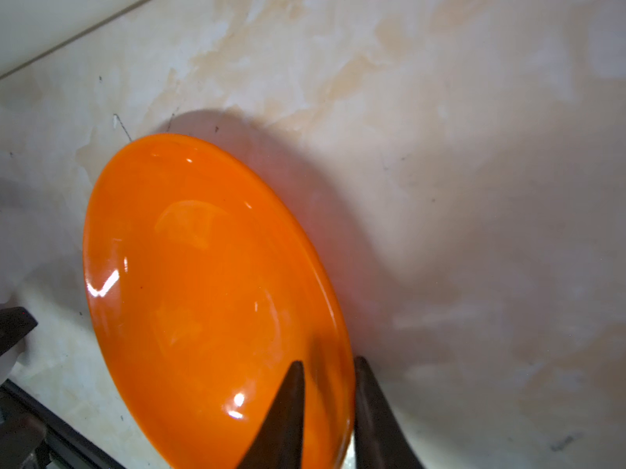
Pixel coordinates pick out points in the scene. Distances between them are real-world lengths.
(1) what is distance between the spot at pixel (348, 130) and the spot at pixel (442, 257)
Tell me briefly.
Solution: Close to 47 mm.
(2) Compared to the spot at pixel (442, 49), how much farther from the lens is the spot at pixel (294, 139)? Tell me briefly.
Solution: It's 27 mm farther away.
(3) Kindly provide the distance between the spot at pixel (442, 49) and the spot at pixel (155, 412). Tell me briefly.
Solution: Somewhere around 195 mm.
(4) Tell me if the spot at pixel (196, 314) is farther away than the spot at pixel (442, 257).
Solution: yes
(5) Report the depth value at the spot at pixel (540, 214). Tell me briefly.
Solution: Estimated at 63 mm.
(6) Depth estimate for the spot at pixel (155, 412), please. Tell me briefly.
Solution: Estimated at 147 mm.
